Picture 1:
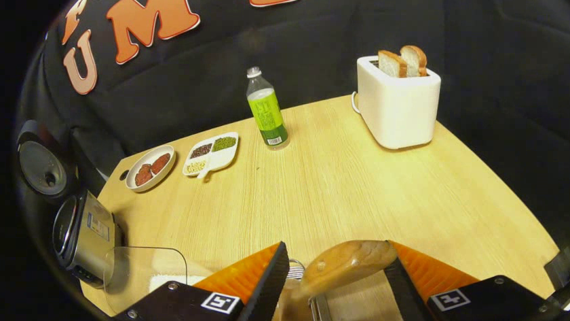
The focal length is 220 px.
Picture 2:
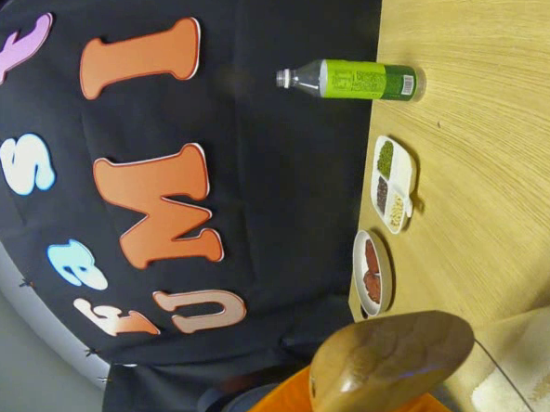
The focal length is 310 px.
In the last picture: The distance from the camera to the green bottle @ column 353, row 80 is 374mm.
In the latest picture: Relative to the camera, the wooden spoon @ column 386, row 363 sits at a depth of 70mm.
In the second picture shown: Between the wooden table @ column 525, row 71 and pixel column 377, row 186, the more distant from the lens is pixel column 377, row 186.
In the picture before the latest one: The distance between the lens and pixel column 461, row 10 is 368mm.
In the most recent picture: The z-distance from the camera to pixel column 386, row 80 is 369mm.
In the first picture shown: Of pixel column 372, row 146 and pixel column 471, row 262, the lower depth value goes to pixel column 471, row 262.
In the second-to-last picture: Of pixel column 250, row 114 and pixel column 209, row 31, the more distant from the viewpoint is pixel column 250, row 114.
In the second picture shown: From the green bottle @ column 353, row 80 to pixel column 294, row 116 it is 323mm.
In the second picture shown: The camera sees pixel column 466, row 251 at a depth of 319mm.
